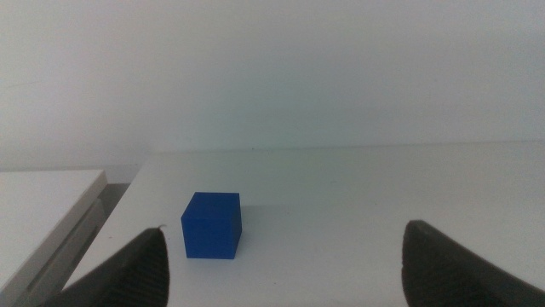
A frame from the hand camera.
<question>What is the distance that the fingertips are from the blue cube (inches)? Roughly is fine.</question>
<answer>11 inches</answer>
